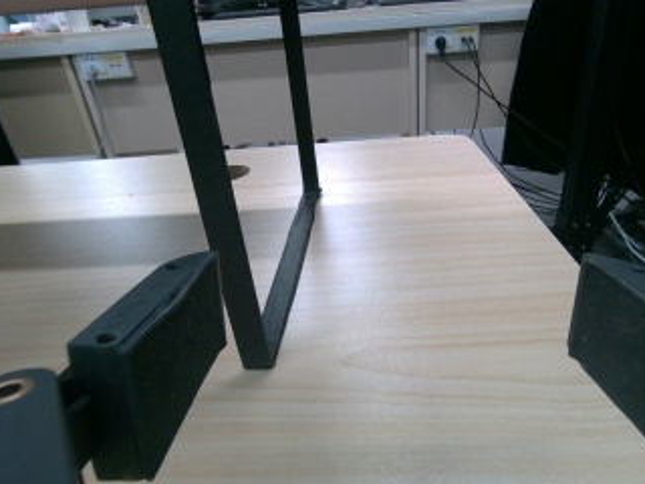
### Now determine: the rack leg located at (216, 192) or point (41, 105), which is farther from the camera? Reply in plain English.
Point (41, 105) is farther.

